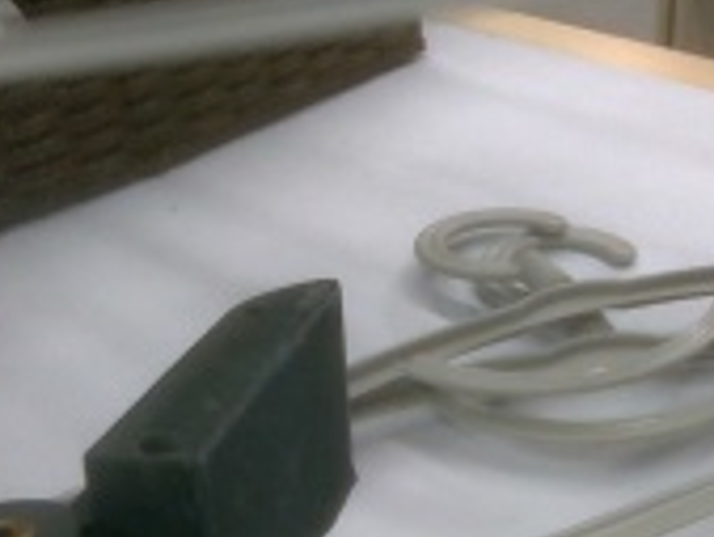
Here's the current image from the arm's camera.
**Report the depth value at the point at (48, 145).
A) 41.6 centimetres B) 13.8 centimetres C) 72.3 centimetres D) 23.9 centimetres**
A

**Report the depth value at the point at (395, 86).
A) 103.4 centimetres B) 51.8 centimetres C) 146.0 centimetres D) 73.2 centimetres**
B

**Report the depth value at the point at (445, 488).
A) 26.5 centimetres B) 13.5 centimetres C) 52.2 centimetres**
A

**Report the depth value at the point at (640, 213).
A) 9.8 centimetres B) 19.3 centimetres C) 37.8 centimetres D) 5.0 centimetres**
C

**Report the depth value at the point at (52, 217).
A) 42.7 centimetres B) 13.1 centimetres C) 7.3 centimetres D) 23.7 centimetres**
A

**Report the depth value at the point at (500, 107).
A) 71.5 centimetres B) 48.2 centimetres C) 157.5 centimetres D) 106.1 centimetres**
B

